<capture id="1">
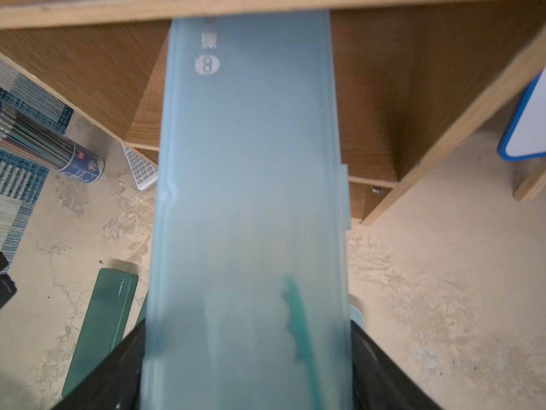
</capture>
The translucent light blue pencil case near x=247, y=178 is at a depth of 9.0 centimetres.
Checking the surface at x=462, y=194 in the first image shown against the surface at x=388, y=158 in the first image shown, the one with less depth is the surface at x=388, y=158 in the first image shown.
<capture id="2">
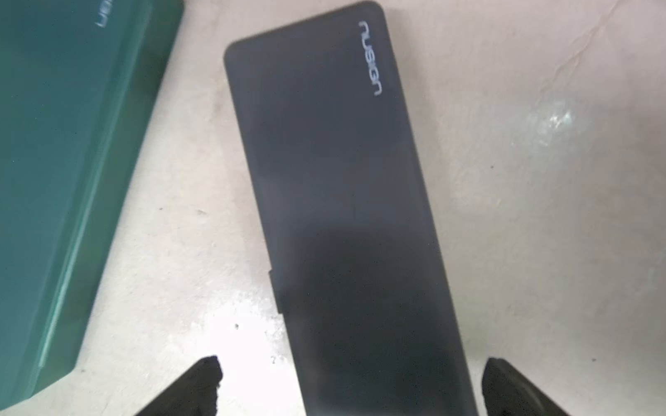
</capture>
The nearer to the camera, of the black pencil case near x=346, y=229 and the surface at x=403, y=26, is the black pencil case near x=346, y=229.
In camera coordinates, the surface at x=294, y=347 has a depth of 11.7 centimetres.
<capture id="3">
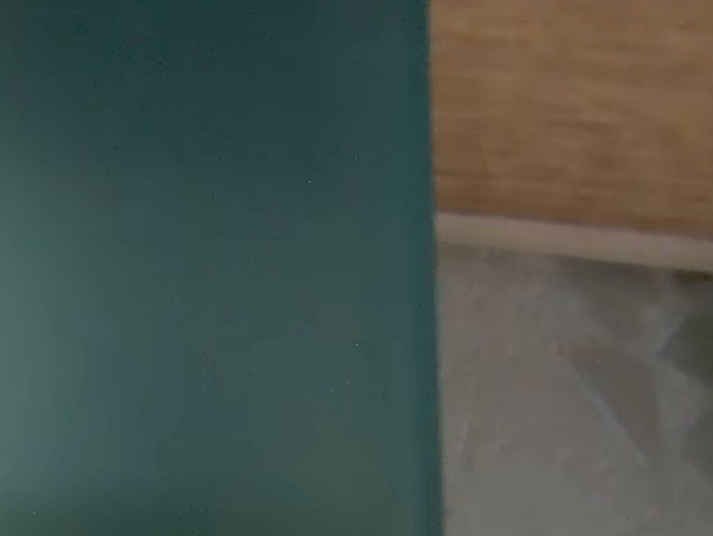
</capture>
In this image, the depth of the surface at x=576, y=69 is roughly 12.9 centimetres.
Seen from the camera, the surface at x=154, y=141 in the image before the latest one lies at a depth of 15.2 centimetres.
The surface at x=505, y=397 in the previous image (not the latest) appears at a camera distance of 8.2 centimetres.
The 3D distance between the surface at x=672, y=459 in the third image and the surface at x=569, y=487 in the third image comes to 1.7 centimetres.
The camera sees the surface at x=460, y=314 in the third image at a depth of 13.9 centimetres.
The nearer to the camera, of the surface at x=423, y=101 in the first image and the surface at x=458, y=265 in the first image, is the surface at x=423, y=101 in the first image.
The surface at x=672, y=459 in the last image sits 13.7 centimetres from the camera.
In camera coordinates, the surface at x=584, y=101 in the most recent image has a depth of 12.7 centimetres.
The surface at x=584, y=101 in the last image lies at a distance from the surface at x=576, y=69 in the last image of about 0.5 centimetres.
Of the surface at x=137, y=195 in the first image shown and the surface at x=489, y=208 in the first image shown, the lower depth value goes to the surface at x=489, y=208 in the first image shown.
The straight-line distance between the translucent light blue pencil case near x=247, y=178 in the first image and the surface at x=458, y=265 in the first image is 36.9 centimetres.
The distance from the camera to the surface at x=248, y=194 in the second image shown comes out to 14.5 centimetres.
